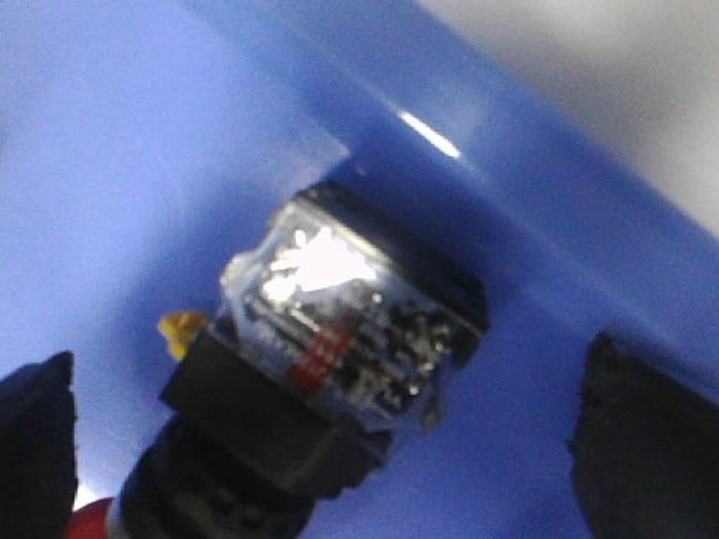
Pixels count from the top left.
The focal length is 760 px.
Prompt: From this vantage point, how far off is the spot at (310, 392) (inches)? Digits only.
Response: 4

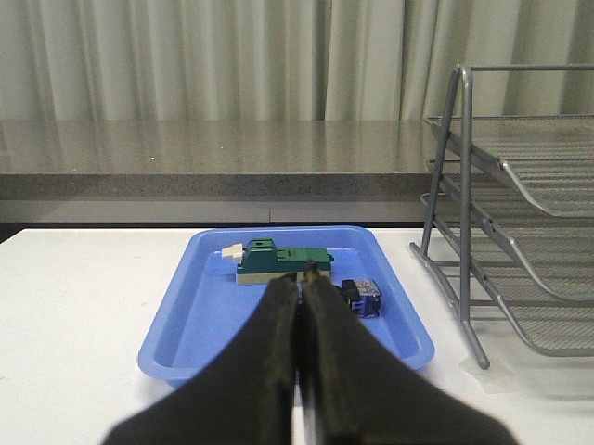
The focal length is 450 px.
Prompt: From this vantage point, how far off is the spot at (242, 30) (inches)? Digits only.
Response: 48

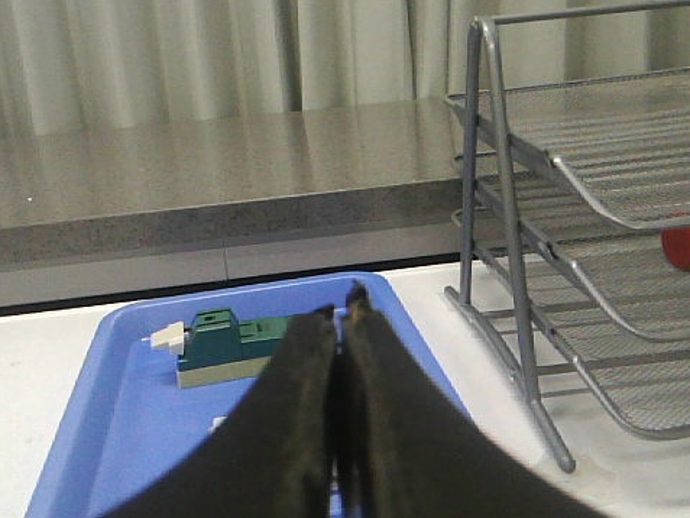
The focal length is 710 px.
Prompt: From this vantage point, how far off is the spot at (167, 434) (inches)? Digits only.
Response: 20

